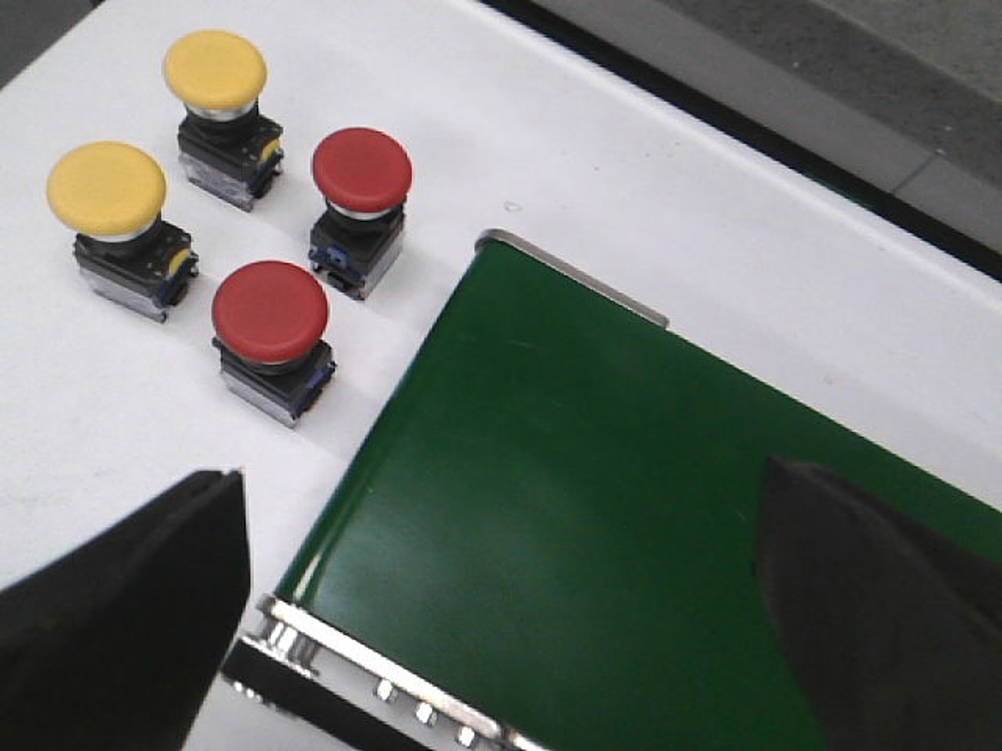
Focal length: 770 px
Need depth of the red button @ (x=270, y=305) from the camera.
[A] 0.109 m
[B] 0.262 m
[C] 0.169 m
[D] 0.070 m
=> B
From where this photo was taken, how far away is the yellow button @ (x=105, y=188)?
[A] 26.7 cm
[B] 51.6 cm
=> A
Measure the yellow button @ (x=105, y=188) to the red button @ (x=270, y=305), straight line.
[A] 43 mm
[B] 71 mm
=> B
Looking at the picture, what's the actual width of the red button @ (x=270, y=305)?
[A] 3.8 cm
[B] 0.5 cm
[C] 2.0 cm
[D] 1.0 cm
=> A
